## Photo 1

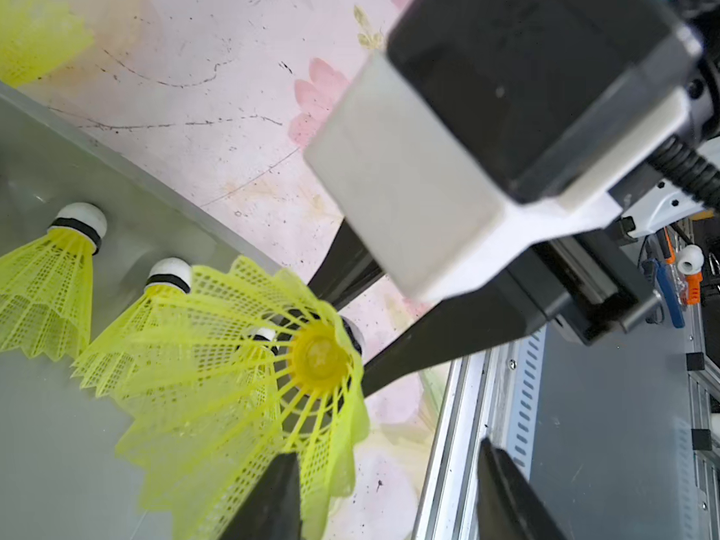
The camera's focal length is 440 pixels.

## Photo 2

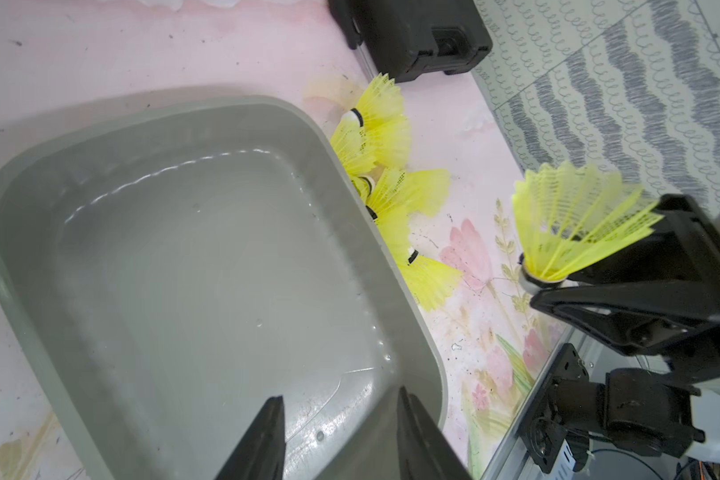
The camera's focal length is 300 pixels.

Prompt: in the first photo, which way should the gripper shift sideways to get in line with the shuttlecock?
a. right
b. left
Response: b. left

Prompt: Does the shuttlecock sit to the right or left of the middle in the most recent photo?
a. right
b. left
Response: a. right

